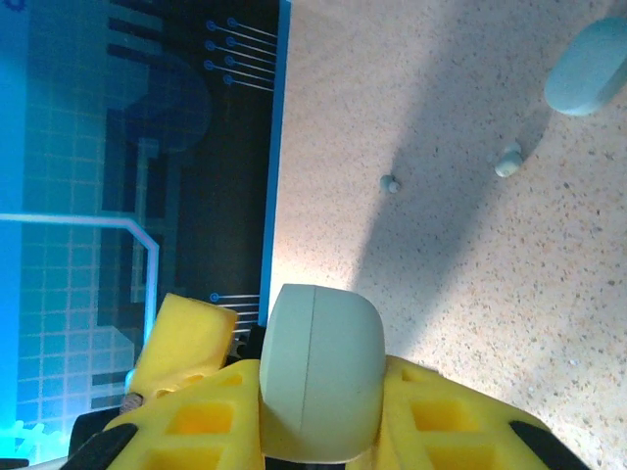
Measured from the camera, the point at (400, 376) is 0.080 meters away.
The distance from the point at (477, 356) to the point at (536, 306) is 0.072 meters.
The distance from the camera to the point at (536, 306) comes out to 0.295 meters.
From where the picture was taken, the point at (282, 258) is about 0.700 meters away.
As far as I can tell, the point at (240, 218) is 0.778 meters from the camera.
Relative to the camera, the point at (486, 151) sits at a depth of 0.339 meters.
The distance from the camera to the point at (406, 135) is 0.430 meters.
Taking depth into account, the point at (406, 135) and the point at (400, 376) are 0.388 meters apart.
